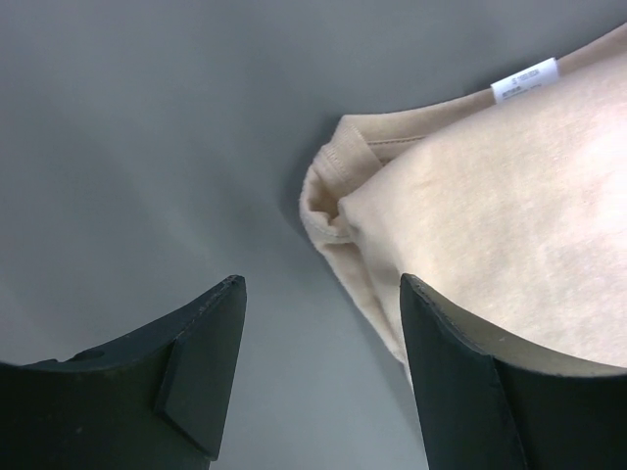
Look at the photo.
the white label depth: 6 inches
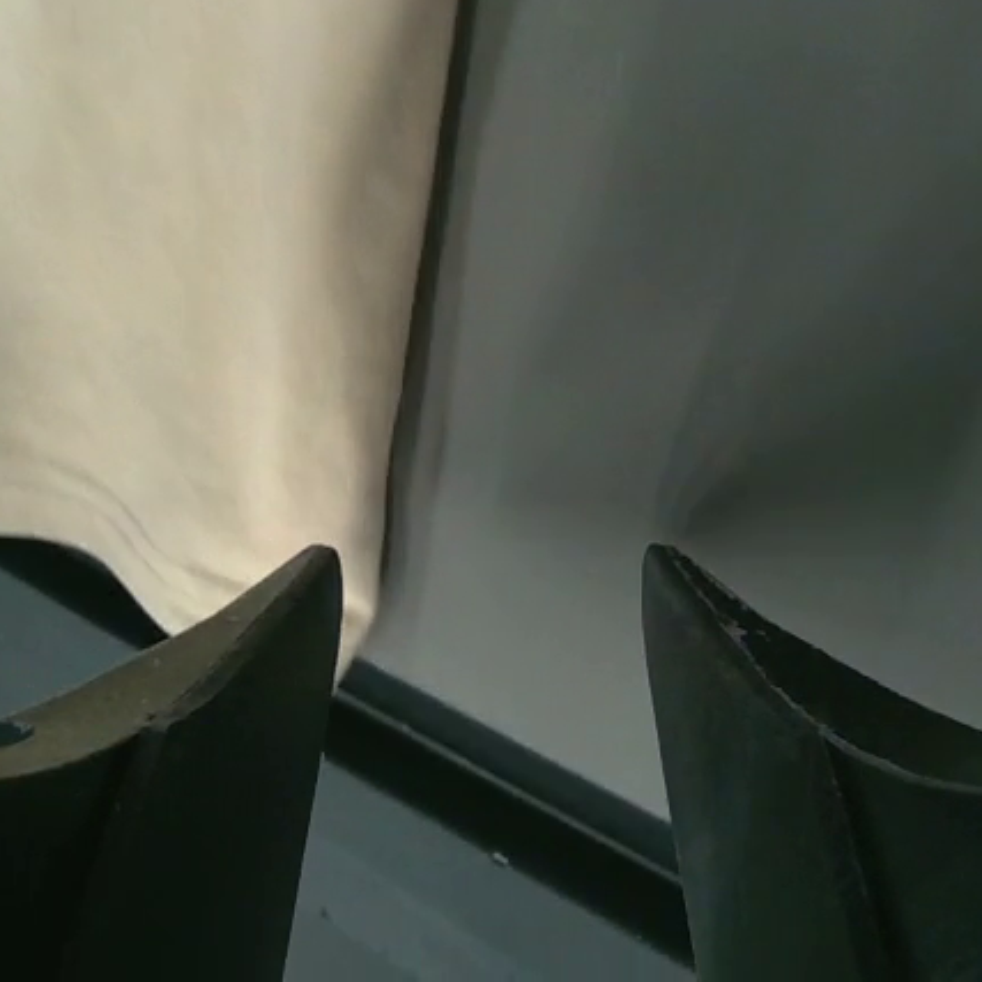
the dark rail located at (513, 764) depth: 8 inches
